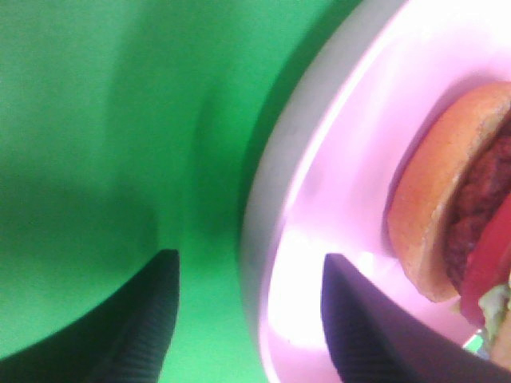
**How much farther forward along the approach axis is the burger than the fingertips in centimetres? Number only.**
3.3

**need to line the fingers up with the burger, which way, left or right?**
right

